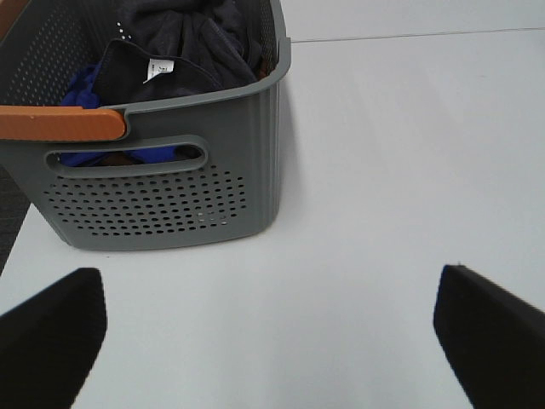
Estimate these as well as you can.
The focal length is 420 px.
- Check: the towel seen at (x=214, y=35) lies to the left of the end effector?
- Yes.
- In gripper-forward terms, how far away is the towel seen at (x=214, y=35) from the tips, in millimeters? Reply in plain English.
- Depth-wise, along the approach, the towel seen at (x=214, y=35) lies in front of the fingers by 432 mm.
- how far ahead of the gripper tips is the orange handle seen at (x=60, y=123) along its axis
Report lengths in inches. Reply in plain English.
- Ignoring sideways offset, the orange handle seen at (x=60, y=123) is ahead of the fingertips along the gripper's pointing direction by 7.0 in.
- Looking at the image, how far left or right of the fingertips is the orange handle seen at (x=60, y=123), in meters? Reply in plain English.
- Centering the tool tip on the orange handle seen at (x=60, y=123) calls for a sideways translation of 0.137 m to the left.
